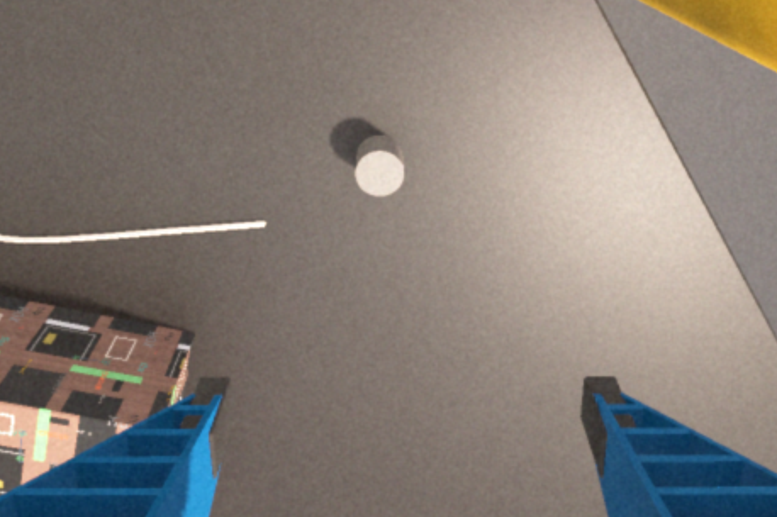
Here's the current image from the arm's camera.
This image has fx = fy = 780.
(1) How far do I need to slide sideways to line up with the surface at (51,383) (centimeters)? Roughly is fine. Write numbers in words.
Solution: left by nineteen centimetres
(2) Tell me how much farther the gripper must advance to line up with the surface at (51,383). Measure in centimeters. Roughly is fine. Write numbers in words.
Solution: twenty centimetres
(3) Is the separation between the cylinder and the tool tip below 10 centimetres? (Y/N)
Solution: N
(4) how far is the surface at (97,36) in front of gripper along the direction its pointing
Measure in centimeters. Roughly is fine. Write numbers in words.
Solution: twenty-seven centimetres
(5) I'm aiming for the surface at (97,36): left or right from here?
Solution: left
